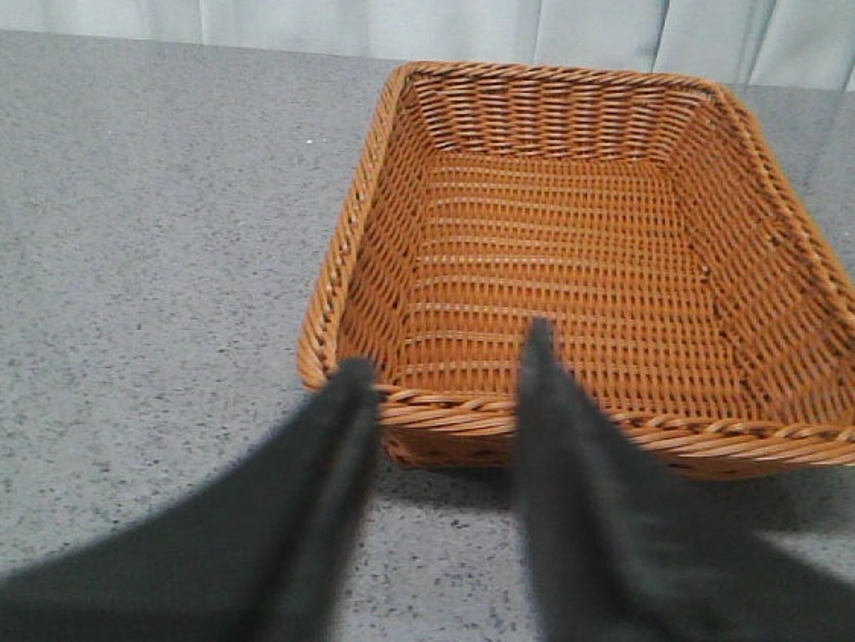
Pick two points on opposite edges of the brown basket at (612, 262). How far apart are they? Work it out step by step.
Real size ≈ 24.2 cm
Opposite edges: (325, 259), (851, 281)
Size in the image = √((851 - 325)² + (281 - 259)²) = 526 px
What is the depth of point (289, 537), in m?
0.072
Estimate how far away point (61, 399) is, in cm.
34.8
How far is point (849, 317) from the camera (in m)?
0.328
